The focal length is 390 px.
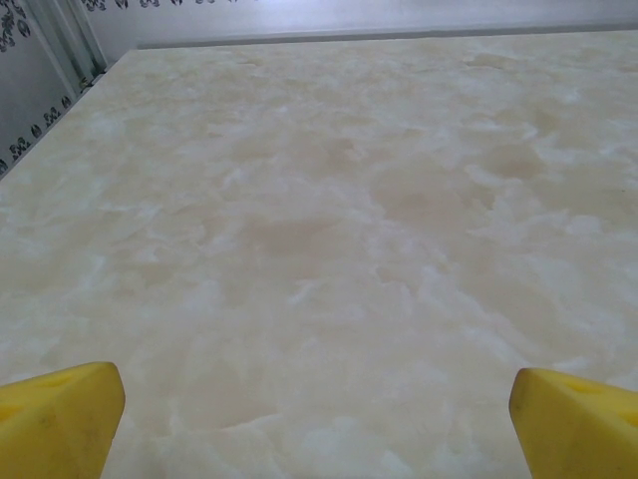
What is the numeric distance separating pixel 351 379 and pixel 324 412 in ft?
0.06

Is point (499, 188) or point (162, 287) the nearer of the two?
point (162, 287)

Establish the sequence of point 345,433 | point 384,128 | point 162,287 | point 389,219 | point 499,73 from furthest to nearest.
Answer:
point 499,73, point 384,128, point 389,219, point 162,287, point 345,433

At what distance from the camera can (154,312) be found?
19.2 centimetres

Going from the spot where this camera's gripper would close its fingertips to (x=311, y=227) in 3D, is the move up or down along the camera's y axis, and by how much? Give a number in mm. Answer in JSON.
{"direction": "up", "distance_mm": 43}

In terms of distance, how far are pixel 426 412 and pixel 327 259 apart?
87 mm

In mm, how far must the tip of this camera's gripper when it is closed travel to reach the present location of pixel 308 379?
73

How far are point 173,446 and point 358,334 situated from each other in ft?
0.28

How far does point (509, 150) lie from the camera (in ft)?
0.84

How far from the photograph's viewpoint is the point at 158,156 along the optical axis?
0.926ft

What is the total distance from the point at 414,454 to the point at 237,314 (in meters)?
0.10

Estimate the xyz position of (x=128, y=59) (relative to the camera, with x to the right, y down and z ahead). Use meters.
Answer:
(-0.194, -0.193, 0.408)

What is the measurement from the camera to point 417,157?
0.26 meters

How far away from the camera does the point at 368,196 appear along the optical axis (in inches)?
9.28

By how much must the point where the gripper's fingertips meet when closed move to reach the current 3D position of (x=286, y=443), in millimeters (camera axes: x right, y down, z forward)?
(-11, 41, 53)

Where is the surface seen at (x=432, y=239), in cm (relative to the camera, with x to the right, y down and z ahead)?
(6.4, -0.2, 20.9)

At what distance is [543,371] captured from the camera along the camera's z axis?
0.282 ft

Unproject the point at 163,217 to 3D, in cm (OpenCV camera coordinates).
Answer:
(-9.0, -1.6, 23.8)

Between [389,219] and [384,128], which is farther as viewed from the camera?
[384,128]

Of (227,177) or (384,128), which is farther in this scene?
(384,128)

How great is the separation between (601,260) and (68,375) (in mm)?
223

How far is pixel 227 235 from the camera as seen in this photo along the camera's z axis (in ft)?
0.73

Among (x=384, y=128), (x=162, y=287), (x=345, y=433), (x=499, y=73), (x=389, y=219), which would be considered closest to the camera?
(x=345, y=433)

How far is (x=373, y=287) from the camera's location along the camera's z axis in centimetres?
19.1

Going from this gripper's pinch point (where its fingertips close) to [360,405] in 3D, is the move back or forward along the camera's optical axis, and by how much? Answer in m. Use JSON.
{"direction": "forward", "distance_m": 0.061}

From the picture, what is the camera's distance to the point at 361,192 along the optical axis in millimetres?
239

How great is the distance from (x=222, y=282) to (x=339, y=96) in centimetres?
19.5
